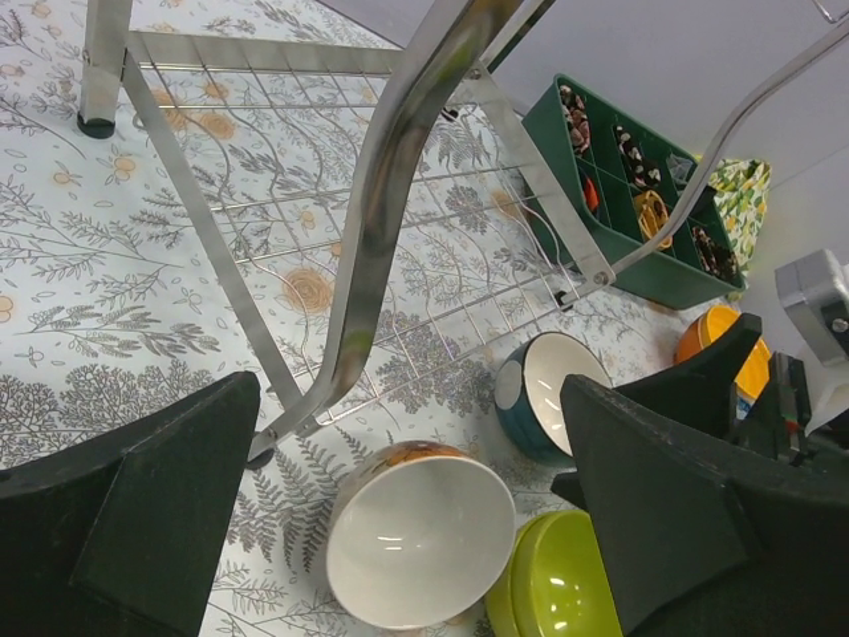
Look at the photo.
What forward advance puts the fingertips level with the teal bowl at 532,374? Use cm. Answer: about 16 centimetres
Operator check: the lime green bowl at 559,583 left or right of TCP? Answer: right
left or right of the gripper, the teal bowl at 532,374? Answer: right
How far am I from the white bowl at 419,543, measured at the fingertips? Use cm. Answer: about 22 centimetres
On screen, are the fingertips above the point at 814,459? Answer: yes
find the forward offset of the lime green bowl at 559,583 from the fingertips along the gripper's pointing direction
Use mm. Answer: about 17 millimetres
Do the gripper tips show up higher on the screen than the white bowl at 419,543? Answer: yes
